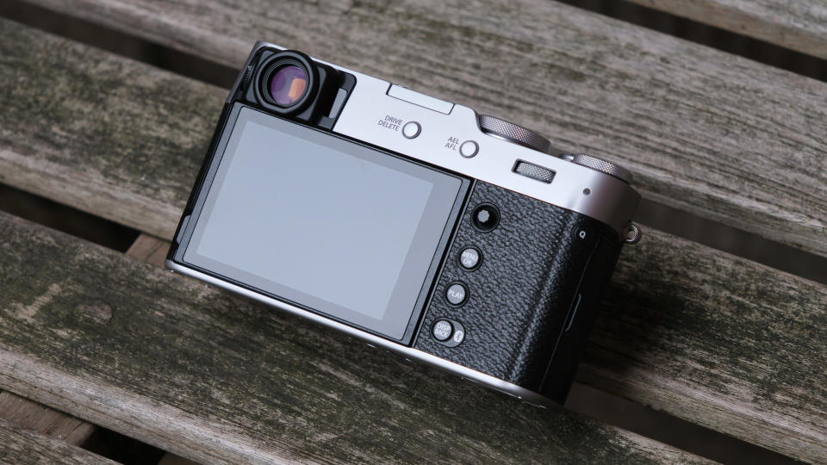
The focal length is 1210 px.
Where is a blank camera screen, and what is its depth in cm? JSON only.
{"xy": [323, 221], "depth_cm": 36.0}
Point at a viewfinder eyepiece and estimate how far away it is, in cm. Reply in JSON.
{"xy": [287, 82], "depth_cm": 36.6}
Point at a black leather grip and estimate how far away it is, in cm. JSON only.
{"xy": [524, 290], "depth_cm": 35.0}
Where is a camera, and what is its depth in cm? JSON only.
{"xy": [407, 221], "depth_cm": 35.6}
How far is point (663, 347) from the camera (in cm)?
38.6
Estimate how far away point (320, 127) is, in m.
0.362
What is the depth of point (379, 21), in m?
0.422
